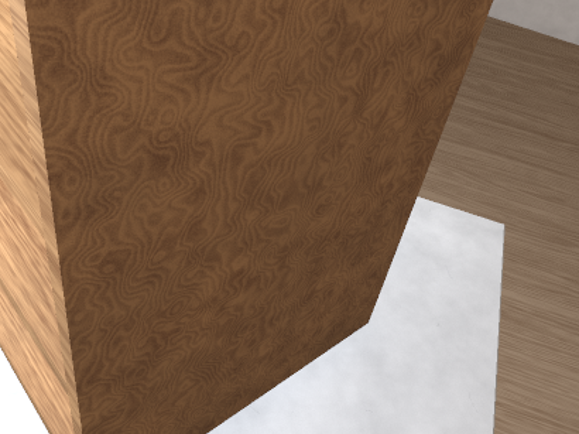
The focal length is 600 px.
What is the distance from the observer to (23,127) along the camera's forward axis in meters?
0.309

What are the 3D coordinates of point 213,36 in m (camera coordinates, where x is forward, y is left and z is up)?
(0.246, 0.031, 0.075)

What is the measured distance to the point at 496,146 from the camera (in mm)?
2166

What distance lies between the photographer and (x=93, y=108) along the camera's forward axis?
229 mm

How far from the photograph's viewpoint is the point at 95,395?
354mm

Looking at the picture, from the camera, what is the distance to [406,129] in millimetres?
413

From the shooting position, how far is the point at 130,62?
0.227m

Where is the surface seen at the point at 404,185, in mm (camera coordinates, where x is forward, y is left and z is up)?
(469, -90, 25)

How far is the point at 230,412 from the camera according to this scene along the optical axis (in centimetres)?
51.1

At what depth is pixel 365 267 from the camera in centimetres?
51.8

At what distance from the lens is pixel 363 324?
23.93 inches

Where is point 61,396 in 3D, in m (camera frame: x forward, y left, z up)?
(0.493, 0.184, -0.145)
